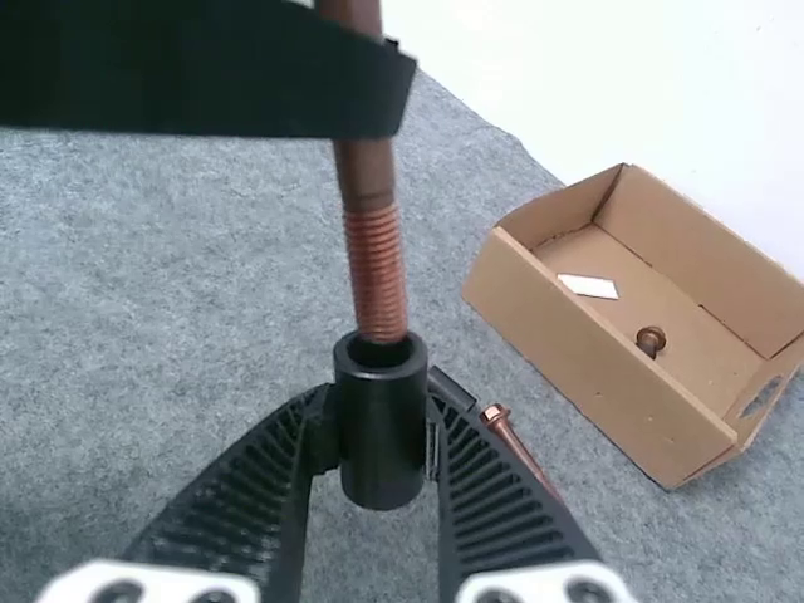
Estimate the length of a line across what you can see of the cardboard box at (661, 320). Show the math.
Actual size ≈ 20.0 cm
Edges: (534, 200), (765, 418)
Apparent size = √((765 - 534)² + (418 - 200)²) = 318 px
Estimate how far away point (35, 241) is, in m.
0.35
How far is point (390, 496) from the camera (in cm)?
12.9
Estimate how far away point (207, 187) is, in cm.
41.7
